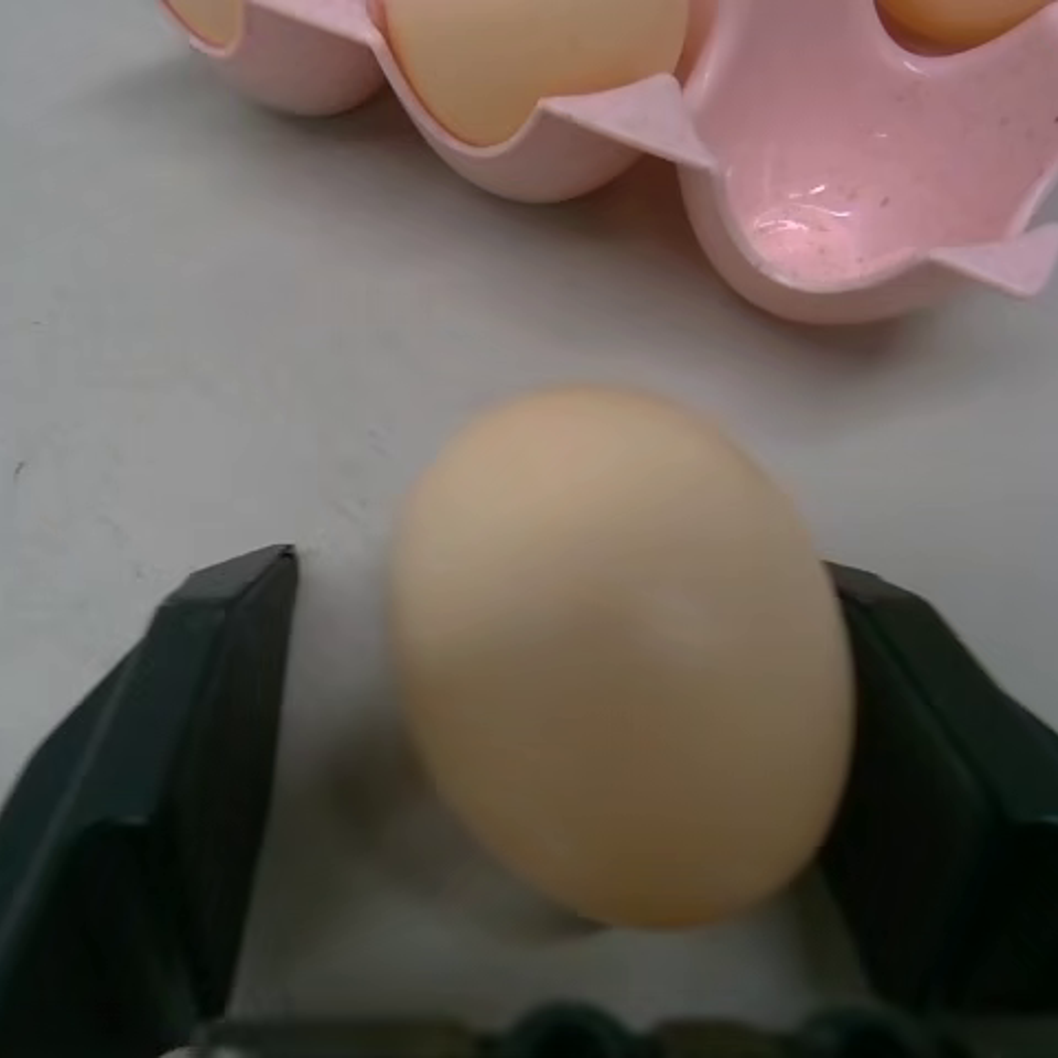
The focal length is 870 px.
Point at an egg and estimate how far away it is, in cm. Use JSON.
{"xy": [620, 644], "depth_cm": 6.1}
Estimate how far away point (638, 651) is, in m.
0.061
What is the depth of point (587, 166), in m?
0.109
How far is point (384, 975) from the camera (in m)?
0.078
